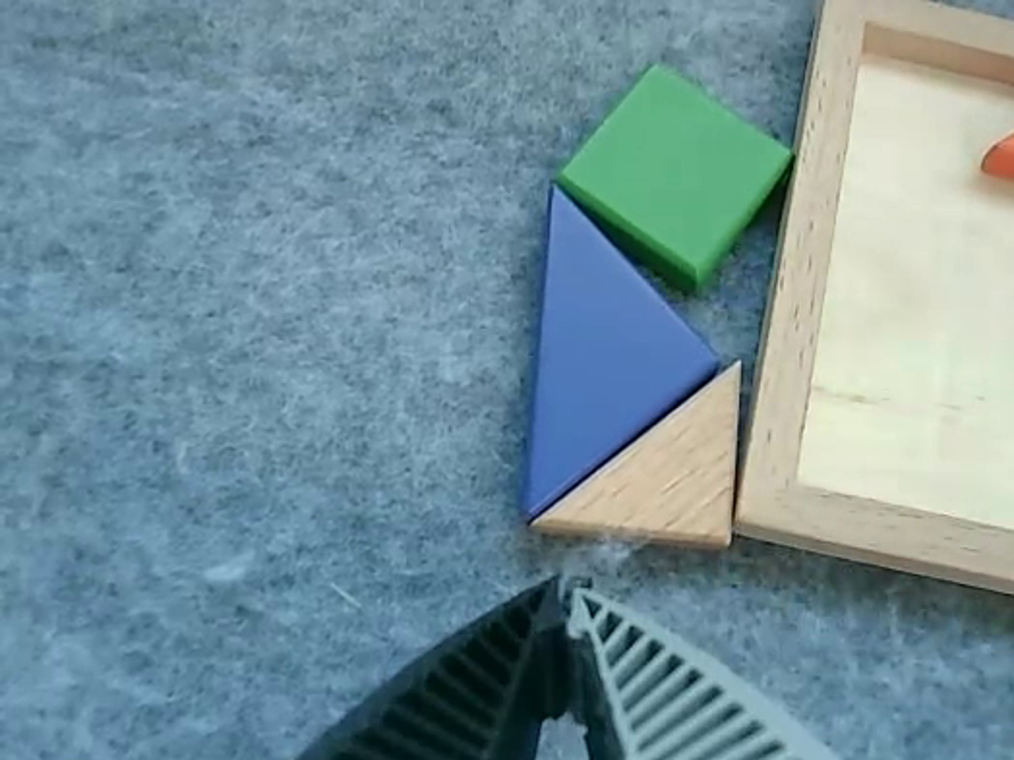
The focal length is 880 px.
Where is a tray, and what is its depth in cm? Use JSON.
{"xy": [780, 349], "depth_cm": 15.7}
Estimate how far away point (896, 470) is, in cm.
15.7
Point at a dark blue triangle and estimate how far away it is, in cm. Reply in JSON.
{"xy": [602, 360], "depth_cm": 15.2}
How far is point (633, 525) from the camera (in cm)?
14.4
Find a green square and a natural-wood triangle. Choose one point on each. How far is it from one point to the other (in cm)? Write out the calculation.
Green square: at (678, 171), depth ≈ 16.1 cm
Natural-wood triangle: at (670, 486), depth ≈ 14.6 cm
Offset across the image ≈ 5.7 cm
Depth offset = 16.1 - 14.6 = 1.5 cm
Total distance = √(offset across the image² + depth offset²) = √(5.7² + 1.5²) = 5.9 cm
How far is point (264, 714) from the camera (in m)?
0.14
